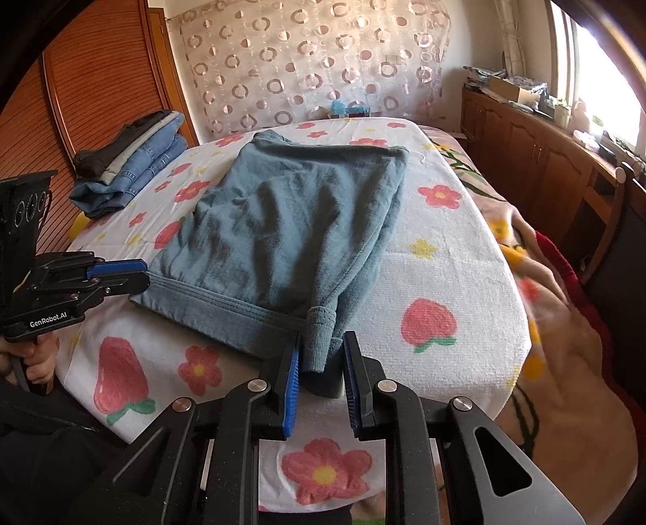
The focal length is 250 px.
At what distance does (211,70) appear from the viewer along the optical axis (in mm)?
1562

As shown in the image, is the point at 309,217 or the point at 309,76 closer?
the point at 309,217

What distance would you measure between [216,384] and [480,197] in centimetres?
74.8

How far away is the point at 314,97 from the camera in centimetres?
179.6

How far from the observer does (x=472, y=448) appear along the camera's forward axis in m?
0.050

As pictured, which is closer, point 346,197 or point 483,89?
point 346,197

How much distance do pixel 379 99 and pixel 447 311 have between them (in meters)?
2.263

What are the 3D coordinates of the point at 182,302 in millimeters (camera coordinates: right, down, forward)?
(-90, 14, 152)

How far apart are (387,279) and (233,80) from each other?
243.8cm

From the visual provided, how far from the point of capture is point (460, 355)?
0.354ft

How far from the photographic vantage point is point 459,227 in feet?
0.551

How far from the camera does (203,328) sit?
143mm

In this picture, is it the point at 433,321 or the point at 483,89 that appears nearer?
the point at 433,321

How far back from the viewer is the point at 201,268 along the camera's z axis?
0.171 metres

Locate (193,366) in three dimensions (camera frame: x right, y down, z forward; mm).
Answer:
(-75, 50, 134)

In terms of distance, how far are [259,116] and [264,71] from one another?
434 millimetres

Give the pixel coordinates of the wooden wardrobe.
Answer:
(93, 93)

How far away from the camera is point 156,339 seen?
0.147 metres
